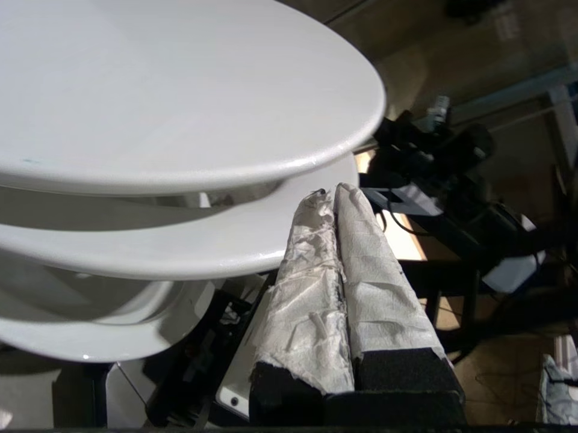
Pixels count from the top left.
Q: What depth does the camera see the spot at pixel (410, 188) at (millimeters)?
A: Roughly 637 millimeters.
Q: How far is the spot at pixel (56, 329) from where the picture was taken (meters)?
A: Roughly 0.438 meters.
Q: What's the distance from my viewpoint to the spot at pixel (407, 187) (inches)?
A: Roughly 25.0 inches.
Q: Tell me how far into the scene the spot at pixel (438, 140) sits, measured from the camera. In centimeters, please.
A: Roughly 59.6 centimeters.
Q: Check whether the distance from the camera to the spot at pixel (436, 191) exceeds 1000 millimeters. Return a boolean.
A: False
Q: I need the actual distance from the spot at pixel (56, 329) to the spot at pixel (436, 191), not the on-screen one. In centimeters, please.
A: Roughly 56.6 centimeters.
